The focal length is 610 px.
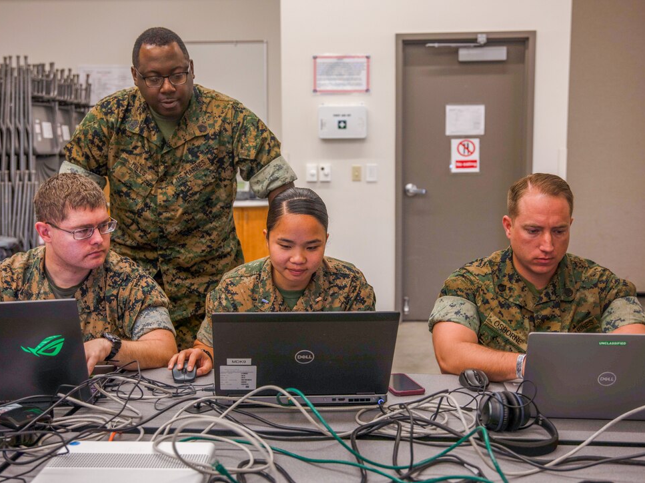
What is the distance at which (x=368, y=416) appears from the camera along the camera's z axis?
4.09 ft

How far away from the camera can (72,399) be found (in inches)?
48.0

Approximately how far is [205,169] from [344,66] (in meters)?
2.08

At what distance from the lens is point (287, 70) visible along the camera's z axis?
4012mm

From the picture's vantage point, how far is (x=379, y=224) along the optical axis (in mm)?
4180

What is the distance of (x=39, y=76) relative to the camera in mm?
4616

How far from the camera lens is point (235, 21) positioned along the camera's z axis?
5.24 m

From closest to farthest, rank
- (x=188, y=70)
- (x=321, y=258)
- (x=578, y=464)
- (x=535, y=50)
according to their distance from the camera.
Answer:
(x=578, y=464), (x=321, y=258), (x=188, y=70), (x=535, y=50)

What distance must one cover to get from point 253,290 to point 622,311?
39.3 inches

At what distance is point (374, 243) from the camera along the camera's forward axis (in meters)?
4.20

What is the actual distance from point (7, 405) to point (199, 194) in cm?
112

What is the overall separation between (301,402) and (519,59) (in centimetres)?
348

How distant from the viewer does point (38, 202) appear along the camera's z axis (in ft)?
5.27

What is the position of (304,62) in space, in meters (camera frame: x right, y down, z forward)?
(-0.12, -1.17, 4.00)

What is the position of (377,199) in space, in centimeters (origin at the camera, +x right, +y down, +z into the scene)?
(37, -28, 416)

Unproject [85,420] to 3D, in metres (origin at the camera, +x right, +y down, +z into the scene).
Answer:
(-0.46, 0.35, 1.18)

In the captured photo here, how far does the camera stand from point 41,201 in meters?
1.60

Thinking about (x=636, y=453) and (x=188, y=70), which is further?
(x=188, y=70)

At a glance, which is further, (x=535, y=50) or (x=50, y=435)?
(x=535, y=50)

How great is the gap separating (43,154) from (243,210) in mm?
1723

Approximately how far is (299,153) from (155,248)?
2.01 metres

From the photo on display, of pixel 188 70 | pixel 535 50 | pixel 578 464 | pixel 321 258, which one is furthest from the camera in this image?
pixel 535 50

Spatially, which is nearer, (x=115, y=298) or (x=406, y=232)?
(x=115, y=298)
